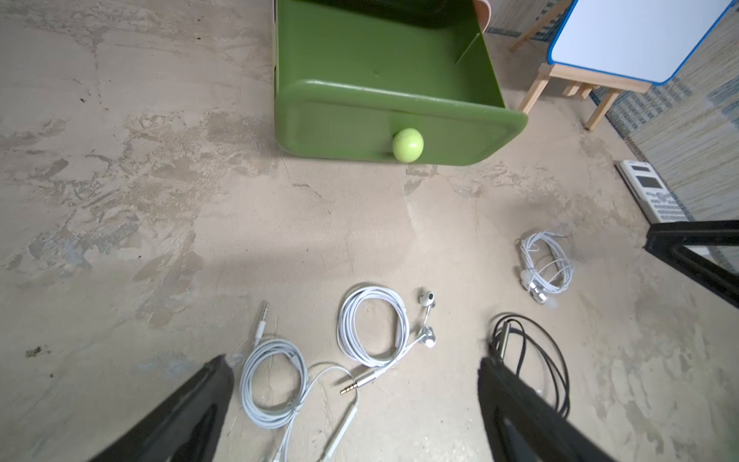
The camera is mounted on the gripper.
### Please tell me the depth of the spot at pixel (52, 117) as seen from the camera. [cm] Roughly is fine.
23 centimetres.

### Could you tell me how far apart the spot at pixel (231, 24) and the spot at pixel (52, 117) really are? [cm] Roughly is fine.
22 centimetres.

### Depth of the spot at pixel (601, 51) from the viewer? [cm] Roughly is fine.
36 centimetres.

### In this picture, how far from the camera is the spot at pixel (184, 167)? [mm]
245 millimetres.

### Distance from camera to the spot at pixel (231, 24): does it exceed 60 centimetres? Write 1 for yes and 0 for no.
0

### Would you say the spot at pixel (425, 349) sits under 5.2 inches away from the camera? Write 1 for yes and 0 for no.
0

